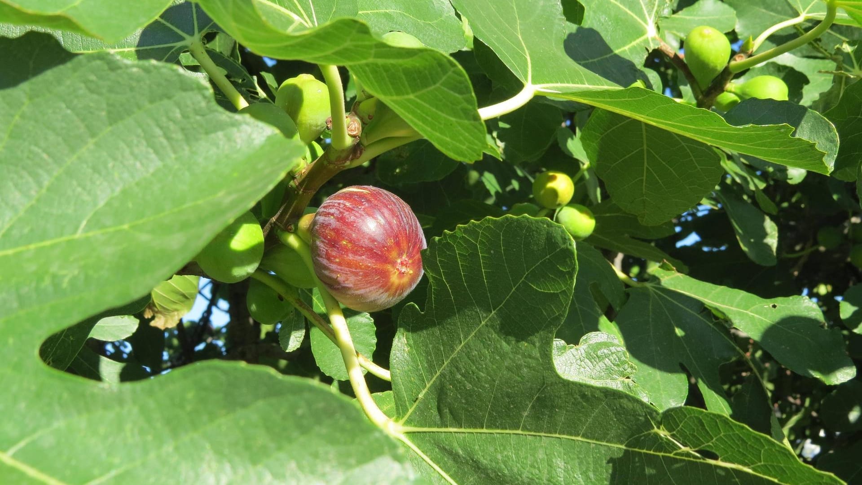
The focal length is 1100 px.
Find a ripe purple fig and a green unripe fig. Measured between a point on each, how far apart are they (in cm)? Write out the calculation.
Ripe purple fig: pixel (366, 248), depth ~ 41.3 cm
Green unripe fig: pixel (234, 250), depth ~ 40.7 cm
Difference across the image ~ 4.9 cm
Depth difference = 41.3 - 40.7 = 0.6 cm
Distance = sqrt(difference across the image**2 + depth difference**2) = sqrt(4.9**2 + 0.6**2) = 4.9 cm
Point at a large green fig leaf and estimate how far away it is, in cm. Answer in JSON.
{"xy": [773, 326], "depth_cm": 61.1}
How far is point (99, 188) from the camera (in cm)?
32.5
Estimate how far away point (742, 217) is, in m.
0.709
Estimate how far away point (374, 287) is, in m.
0.417
